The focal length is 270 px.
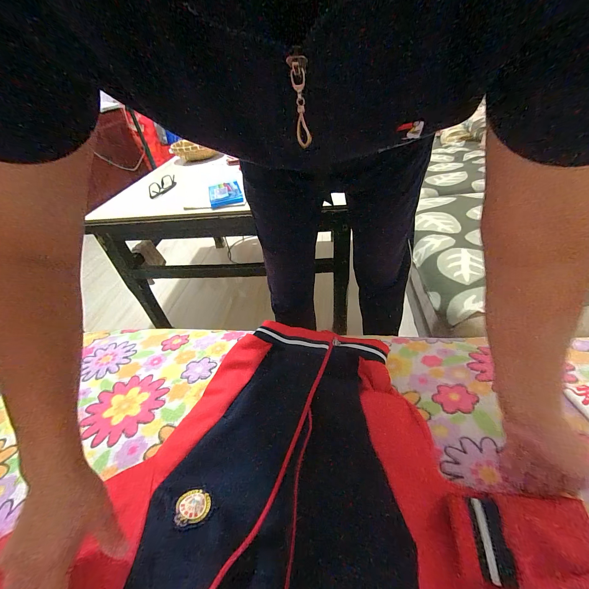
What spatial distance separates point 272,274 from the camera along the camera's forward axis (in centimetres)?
63.8

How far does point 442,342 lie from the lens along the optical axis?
531mm

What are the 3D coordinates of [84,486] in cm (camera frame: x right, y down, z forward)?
(-21.1, 19.3, 26.8)

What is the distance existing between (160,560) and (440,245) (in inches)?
35.28

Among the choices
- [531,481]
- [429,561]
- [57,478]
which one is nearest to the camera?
[57,478]

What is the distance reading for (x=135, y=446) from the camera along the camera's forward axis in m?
0.430

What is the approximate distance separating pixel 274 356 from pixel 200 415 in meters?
0.157

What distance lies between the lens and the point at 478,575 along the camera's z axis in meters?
0.269

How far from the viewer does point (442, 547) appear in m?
0.296

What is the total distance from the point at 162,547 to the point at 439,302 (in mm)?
700

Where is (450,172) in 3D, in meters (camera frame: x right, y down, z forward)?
(0.712, -0.557, 1.218)

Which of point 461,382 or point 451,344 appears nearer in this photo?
point 461,382

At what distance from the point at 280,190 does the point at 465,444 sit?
538 mm

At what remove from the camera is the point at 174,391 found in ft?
1.655

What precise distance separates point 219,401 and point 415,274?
0.682 metres

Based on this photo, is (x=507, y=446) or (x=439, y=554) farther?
(x=507, y=446)

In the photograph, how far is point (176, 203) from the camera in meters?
0.973

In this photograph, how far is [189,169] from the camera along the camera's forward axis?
101.9cm

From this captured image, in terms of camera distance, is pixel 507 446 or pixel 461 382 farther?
pixel 461 382

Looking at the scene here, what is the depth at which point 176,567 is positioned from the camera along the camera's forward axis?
304 millimetres

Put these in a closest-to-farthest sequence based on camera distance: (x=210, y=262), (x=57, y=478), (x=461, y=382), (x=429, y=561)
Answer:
(x=57, y=478), (x=429, y=561), (x=461, y=382), (x=210, y=262)

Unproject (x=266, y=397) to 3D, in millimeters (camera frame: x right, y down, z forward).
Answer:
(-47, 176, 454)

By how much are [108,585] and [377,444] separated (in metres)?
0.340
